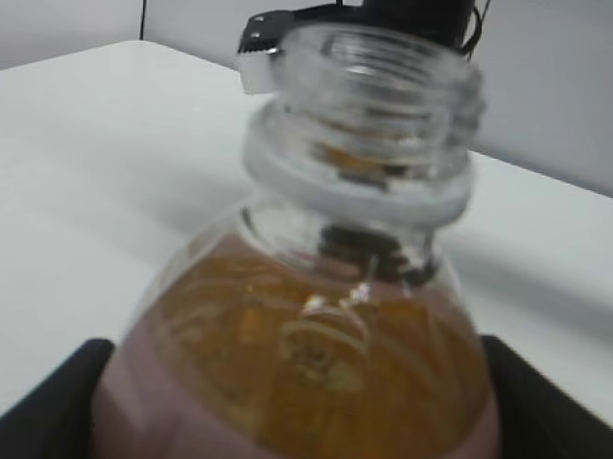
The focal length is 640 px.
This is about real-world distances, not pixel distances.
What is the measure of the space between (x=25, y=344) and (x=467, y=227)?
32.4 centimetres

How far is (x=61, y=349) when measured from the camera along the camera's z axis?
0.977 ft

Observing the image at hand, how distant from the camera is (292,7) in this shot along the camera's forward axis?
661 mm

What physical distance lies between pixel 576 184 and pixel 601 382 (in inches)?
11.62

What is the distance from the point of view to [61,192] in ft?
1.353

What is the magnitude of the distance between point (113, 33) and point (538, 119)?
465 millimetres

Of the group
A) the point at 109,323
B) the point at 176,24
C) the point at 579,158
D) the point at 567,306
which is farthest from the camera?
the point at 176,24

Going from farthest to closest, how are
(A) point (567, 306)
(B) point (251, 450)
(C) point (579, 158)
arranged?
1. (C) point (579, 158)
2. (A) point (567, 306)
3. (B) point (251, 450)

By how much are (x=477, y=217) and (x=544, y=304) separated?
0.349 ft

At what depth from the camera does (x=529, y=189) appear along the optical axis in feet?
1.900

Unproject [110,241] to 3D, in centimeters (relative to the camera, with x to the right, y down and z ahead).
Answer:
(-11.6, 0.7, 37.8)

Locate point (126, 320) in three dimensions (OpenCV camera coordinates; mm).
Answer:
(-90, 46, 324)

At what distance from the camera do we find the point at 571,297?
1.445 ft

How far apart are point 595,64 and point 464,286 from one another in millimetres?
281

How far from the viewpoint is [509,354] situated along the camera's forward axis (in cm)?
11.1

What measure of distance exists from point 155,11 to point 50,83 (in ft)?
0.704

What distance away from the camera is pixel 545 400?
0.096 metres

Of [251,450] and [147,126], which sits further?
[147,126]

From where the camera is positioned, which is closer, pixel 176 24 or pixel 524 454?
pixel 524 454

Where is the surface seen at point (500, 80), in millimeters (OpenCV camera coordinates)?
(181, -140, 609)

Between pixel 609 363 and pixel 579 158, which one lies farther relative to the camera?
pixel 579 158

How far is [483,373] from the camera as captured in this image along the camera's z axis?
0.106 m

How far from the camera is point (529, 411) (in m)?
0.094
